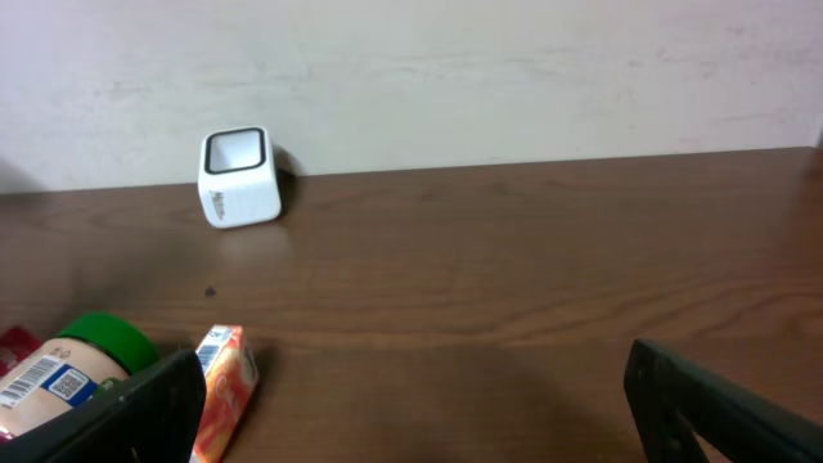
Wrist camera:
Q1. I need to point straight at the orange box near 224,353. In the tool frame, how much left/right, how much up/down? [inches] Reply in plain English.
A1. It's 4.5 inches left and 4.1 inches down.

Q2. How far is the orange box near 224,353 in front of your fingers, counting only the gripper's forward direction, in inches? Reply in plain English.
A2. Estimated 5.1 inches.

